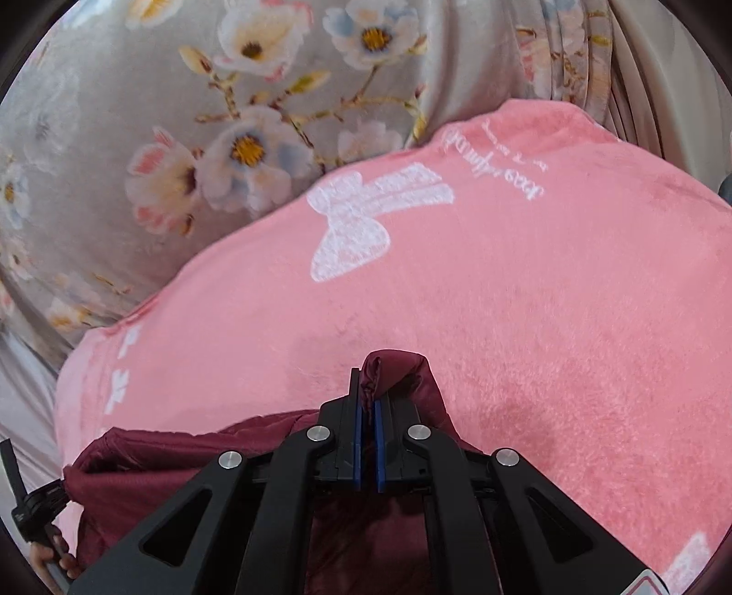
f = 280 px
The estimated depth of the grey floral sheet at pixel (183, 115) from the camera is 31.1 cm.
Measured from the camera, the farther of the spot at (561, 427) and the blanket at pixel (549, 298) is the blanket at pixel (549, 298).
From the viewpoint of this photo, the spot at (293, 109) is 38.5 cm away.
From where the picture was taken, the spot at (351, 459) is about 7.2 cm away.
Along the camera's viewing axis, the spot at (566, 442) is 11.7 cm out.
